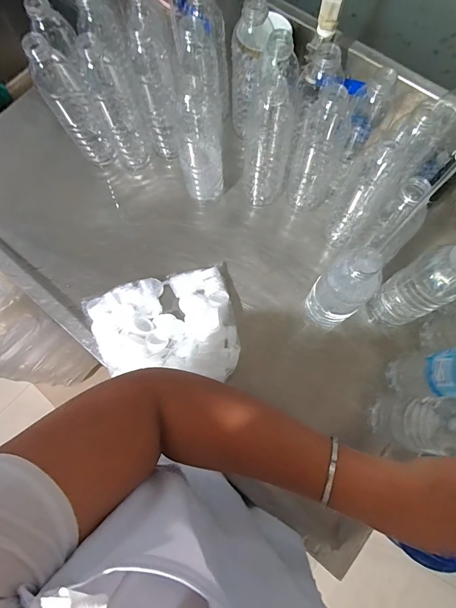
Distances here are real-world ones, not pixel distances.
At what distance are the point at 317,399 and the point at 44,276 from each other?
462 millimetres

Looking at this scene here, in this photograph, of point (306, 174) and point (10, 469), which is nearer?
point (10, 469)

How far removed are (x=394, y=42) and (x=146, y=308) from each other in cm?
59.4

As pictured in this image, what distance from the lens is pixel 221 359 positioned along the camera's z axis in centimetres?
48.6

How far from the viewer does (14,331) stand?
804mm

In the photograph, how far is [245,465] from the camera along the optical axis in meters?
0.28

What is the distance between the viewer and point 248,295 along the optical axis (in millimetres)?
555

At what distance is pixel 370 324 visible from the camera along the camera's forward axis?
54.1 cm

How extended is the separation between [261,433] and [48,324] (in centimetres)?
86.1

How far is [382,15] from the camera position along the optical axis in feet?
1.88

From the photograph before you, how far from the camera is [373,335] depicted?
0.53 meters

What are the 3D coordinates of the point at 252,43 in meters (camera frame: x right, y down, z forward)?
(0.034, -0.352, 0.472)

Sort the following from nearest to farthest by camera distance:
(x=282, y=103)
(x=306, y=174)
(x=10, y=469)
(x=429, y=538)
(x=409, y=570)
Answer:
(x=10, y=469)
(x=429, y=538)
(x=282, y=103)
(x=306, y=174)
(x=409, y=570)

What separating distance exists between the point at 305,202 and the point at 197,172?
187 mm

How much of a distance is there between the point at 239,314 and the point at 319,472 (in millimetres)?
293

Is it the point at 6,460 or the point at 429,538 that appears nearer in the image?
the point at 6,460

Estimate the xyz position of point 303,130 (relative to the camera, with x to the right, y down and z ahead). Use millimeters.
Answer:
(106, -242, 488)

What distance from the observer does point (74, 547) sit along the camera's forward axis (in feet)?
0.65

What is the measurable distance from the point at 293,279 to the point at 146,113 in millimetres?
346

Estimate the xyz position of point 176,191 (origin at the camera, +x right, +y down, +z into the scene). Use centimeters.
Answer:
(-10.0, -22.1, 68.5)

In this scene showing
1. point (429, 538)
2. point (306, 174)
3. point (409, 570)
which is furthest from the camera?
point (409, 570)

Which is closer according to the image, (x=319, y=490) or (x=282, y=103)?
(x=319, y=490)

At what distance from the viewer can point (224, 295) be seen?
527 mm
